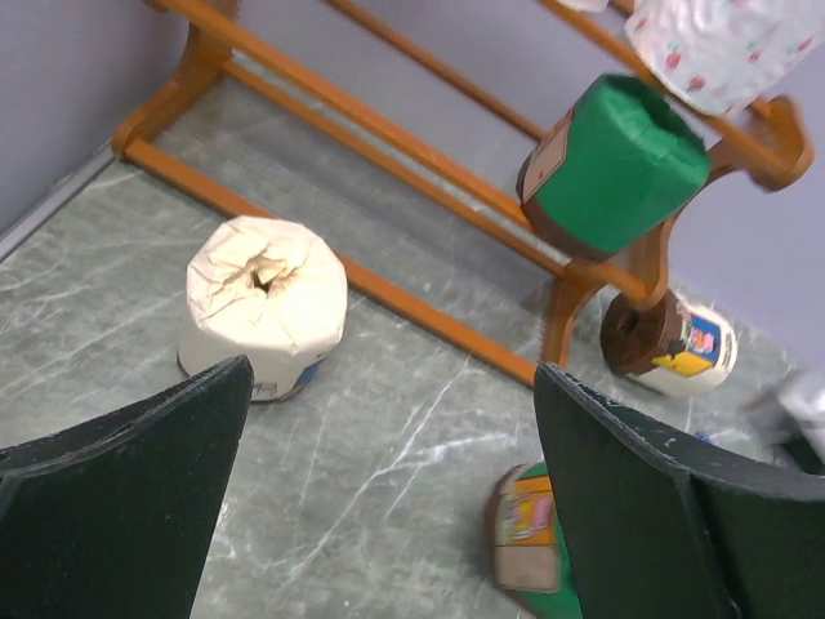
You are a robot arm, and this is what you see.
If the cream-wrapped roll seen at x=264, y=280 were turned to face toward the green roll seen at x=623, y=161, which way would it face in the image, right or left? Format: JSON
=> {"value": "right"}
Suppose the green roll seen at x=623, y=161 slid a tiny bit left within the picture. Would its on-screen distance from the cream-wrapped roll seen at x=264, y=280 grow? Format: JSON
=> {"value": "no"}
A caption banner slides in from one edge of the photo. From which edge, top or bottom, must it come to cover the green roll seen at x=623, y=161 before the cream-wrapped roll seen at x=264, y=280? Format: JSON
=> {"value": "top"}
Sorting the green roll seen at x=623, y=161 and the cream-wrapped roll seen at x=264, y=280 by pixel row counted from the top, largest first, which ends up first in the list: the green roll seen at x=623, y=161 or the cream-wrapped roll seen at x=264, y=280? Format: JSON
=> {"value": "the cream-wrapped roll"}
